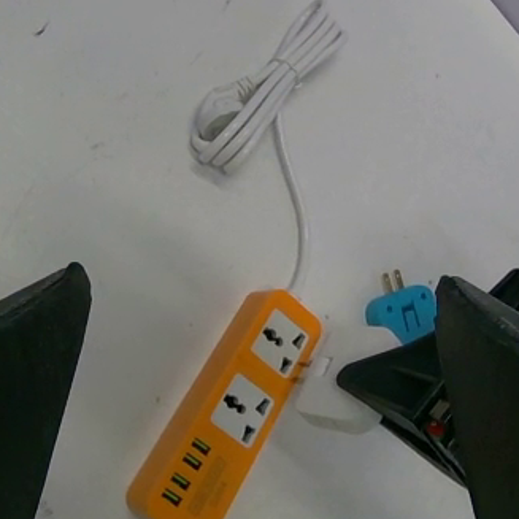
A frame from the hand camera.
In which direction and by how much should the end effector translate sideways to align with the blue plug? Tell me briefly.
It's 3.9in to the right.

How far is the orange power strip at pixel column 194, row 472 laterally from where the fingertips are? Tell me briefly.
1.8in to the left, roughly.

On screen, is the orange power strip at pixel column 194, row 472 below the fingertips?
Yes.

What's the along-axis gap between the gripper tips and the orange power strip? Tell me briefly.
1.2in in the pointing direction.

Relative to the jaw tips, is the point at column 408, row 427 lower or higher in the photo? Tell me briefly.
The point at column 408, row 427 is lower in the photo.

